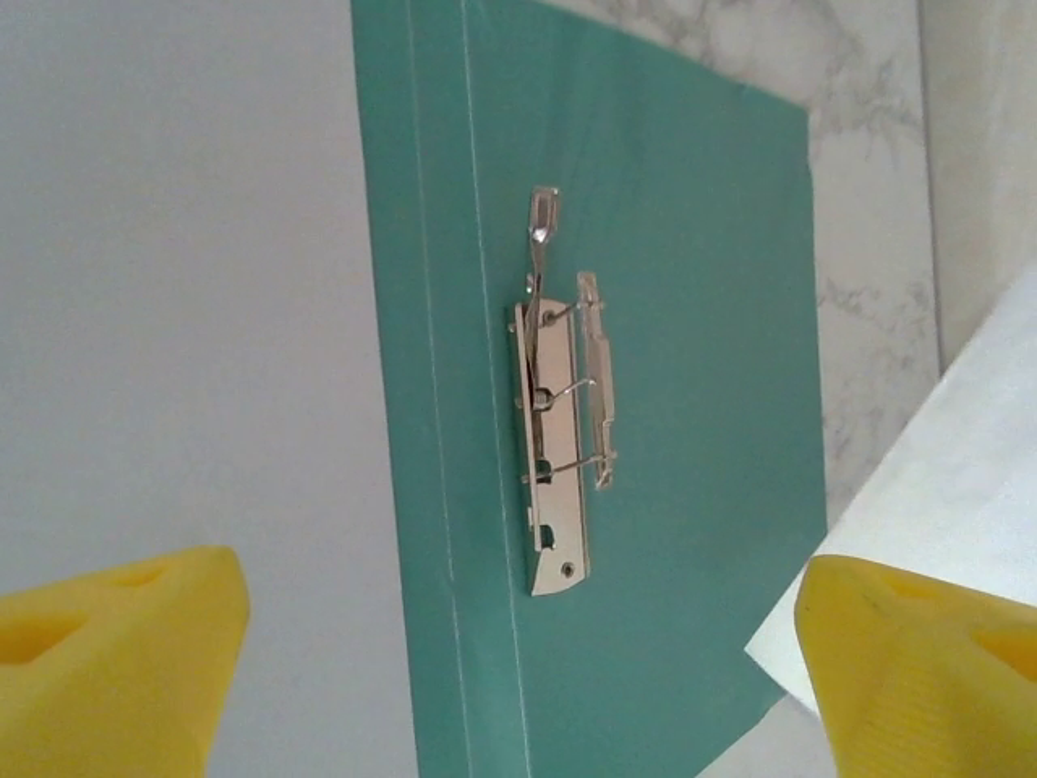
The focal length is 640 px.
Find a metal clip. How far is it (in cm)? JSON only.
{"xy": [545, 328], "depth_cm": 21.9}
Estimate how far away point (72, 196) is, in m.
0.13
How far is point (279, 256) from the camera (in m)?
0.16
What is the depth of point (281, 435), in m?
0.16
